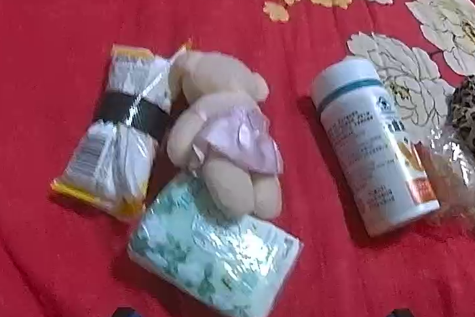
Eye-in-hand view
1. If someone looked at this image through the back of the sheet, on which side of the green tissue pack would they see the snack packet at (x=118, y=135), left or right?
Right
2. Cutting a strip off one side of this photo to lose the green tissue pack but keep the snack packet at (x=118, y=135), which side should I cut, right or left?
Right
